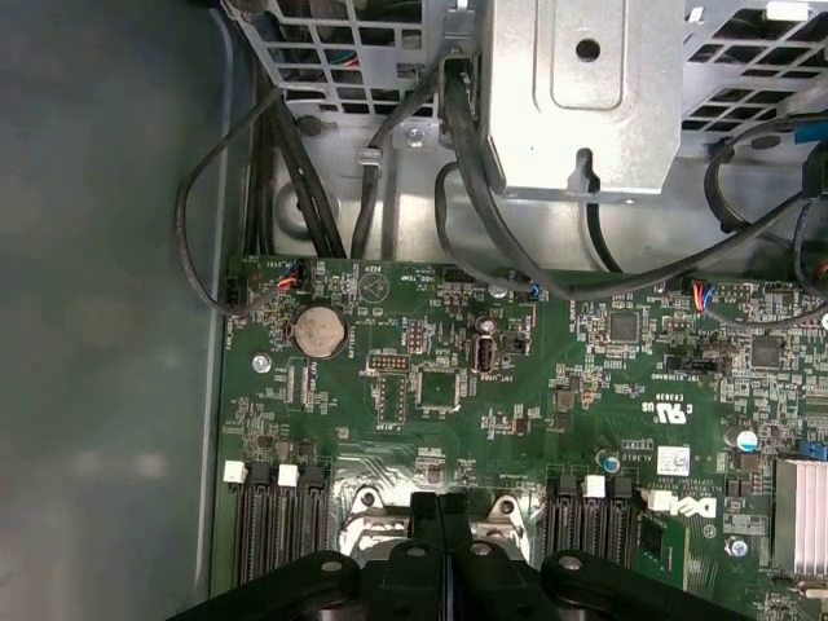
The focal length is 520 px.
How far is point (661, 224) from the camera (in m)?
0.22
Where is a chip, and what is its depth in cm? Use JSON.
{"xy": [622, 322], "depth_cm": 20.7}
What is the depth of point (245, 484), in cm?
19.9
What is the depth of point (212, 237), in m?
0.20
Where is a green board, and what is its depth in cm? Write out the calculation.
Pixel: (637, 381)
Edges: (221, 424), (794, 450)
Apparent size = √((794 − 221)² + (450 − 424)²) = 574 px
Physical size ≈ 23.2 cm
Depth = focal length × physical size ÷ apparent size = 520 × 23.2 ÷ 574 = 21.0 cm
